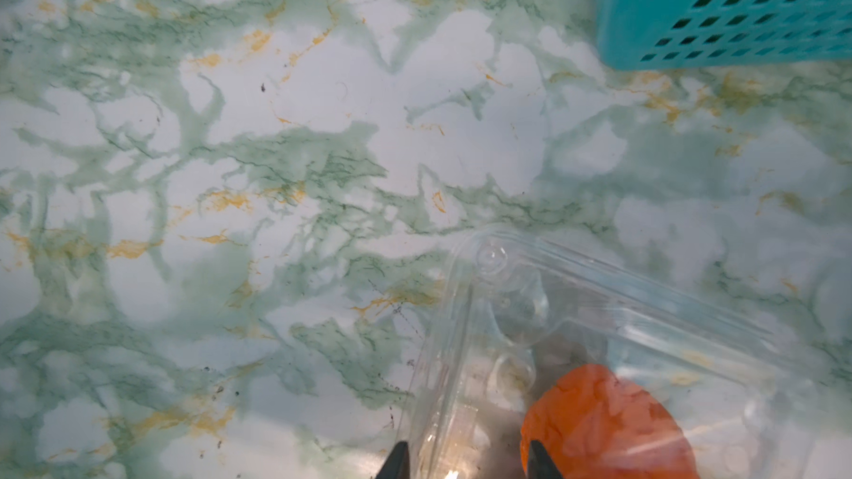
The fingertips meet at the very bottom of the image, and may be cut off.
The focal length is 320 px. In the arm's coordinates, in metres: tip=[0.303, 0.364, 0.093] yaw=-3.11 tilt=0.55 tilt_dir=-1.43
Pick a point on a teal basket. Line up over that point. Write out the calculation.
Teal basket: at (654, 34)
Where the gripper would land: (469, 389)
Error right in the image ~ 0.081 m
Error up in the image ~ 0.154 m
Image right, in the arm's axes = (cos(yaw), sin(yaw)) = (cos(-3.11), sin(-3.11)) = (-1.000, -0.032)
Image up, in the arm's axes = (-sin(yaw), cos(yaw)) = (0.032, -1.000)
Move = error right * image right + error up * image up = 0.081 * (-1.000, -0.032) + 0.154 * (0.032, -1.000) = (-0.076, -0.157) m
Target = tip + move = (0.303, 0.364) + (-0.076, -0.157) = (0.227, 0.207) m
Length of the move = sqrt((-0.076)**2 + (-0.157)**2) = 0.174 m
Already lined up (within 0.02 m)? 0.174 >= 0.02, so no
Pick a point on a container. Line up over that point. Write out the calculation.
Container: at (541, 311)
Where the gripper would land: (469, 389)
Error right in the image ~ 0.039 m
Error up in the image ~ 0.041 m
Image right, in the arm's axes = (cos(yaw), sin(yaw)) = (cos(-3.11), sin(-3.11)) = (-1.000, -0.032)
Image up, in the arm's axes = (-sin(yaw), cos(yaw)) = (0.032, -1.000)
Move = error right * image right + error up * image up = 0.039 * (-1.000, -0.032) + 0.041 * (0.032, -1.000) = (-0.038, -0.042) m
Target = tip + move = (0.303, 0.364) + (-0.038, -0.042) = (0.265, 0.322) m
Length of the move = sqrt((-0.038)**2 + (-0.042)**2) = 0.057 m
Already lined up (within 0.02 m)? 0.057 >= 0.02, so no
